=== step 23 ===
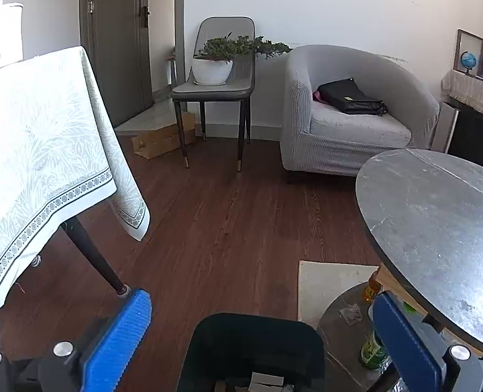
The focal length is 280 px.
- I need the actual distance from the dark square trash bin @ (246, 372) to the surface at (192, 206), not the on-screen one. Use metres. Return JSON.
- {"answer_m": 0.79}
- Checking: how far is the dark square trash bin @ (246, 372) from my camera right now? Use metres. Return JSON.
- {"answer_m": 0.57}
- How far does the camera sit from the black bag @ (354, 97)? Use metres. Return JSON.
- {"answer_m": 1.28}
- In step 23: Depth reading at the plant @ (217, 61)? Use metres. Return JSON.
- {"answer_m": 1.30}
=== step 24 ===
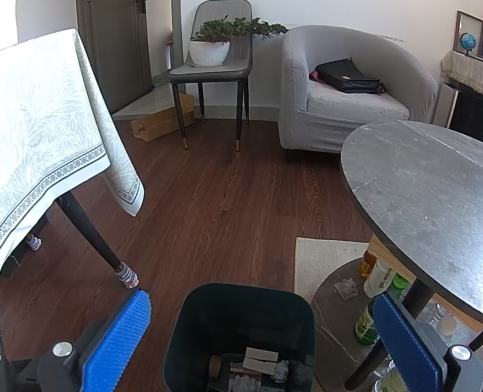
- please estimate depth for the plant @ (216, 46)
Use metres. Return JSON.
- {"answer_m": 1.29}
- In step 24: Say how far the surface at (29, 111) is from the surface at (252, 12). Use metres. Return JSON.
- {"answer_m": 1.53}
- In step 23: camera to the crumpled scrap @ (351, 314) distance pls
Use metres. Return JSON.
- {"answer_m": 0.60}
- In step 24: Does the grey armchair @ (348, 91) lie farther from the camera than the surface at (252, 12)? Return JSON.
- {"answer": false}
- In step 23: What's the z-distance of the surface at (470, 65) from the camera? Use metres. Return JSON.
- {"answer_m": 1.19}
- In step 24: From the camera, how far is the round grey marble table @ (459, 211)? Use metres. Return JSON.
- {"answer_m": 0.25}
